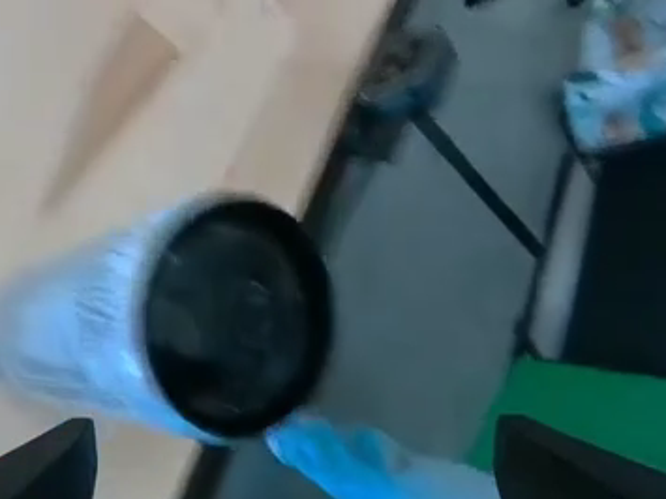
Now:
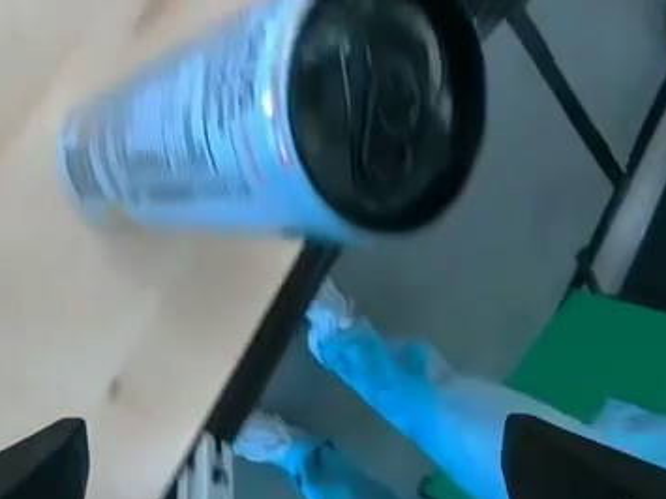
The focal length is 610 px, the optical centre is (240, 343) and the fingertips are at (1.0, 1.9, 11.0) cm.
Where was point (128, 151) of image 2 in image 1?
[24, 355]
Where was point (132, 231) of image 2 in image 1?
[43, 408]
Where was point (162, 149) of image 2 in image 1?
[52, 362]
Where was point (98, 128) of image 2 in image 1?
out of view
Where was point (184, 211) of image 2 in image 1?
[83, 405]
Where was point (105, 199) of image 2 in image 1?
[13, 385]
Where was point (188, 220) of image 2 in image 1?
[89, 409]
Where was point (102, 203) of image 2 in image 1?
[11, 386]
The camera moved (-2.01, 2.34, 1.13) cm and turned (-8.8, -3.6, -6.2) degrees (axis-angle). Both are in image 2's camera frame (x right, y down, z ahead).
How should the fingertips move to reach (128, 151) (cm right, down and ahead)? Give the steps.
In image 1: (24, 355)
Lens distortion: small
Corrected for the turn = (24, 355) rotated by (8.8, 3.6, 6.2) degrees = (69, 240)
Disparity in y = 240 - 151 = 89 px
Pixels from centre = 240 - 343 = -103 px
Depth = (focal length · move down - pixels from centre · move ahead) / disparity = (610 · 2.34 - (-103) · 1.13) / 89 = (1427.4 - (-116.39)) / 89 = 1543.79 / 89 = 17.3 cm
Right of the camera = (x - centre x) · depth / focal length = (128 - 240) · 17.3 / 610 = -3.2 cm
Down from the camera = (y - centre y) · depth / focal length = (151 - 343) · 17.3 / 610 = -5.4 cm
Offset = (right, down, depth) - fingertips = (-3.2, -5.4, 17.3) - (1.0, 1.9, 11.0) = (-4.2, -7.3, 6.3) cm
Would closing now pinch that exact spot? no
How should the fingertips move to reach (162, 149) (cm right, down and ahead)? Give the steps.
In image 1: (52, 362)
Lens distortion: small
Corrected for the turn = (52, 362) rotated by (8.8, 3.6, 6.2) degrees = (96, 250)
Disparity in y = 250 - 149 = 101 px
Pixels from centre = 250 - 343 = -93 px
Depth = (focal length · move down - pixels from centre · move ahead) / disparity = (610 · 2.34 - (-93) · 1.13) / 101 = (1427.4 - (-105.09)) / 101 = 1532.49 / 101 = 15.2 cm
Right of the camera = (x - centre x) · depth / focal length = (162 - 240) · 15.2 / 610 = -1.9 cm
Down from the camera = (y - centre y) · depth / focal length = (149 - 343) · 15.2 / 610 = -4.8 cm
Offset = (right, down, depth) - fingertips = (-1.9, -4.8, 15.2) - (1.0, 1.9, 11.0) = (-2.9, -6.7, 4.2) cm
Would closing now pinch that exact spot? no
